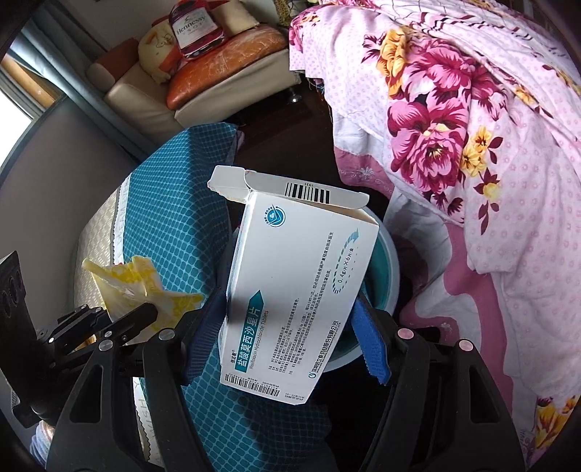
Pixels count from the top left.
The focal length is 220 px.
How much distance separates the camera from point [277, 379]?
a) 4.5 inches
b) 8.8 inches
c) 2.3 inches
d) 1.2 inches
a)
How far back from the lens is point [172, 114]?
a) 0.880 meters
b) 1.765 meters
a)
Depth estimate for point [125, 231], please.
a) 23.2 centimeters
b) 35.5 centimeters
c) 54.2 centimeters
b)
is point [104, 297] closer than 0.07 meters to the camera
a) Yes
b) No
b)
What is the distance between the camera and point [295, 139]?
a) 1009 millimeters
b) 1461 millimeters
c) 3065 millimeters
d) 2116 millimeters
a)
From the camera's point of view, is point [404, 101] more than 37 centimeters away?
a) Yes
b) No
b)
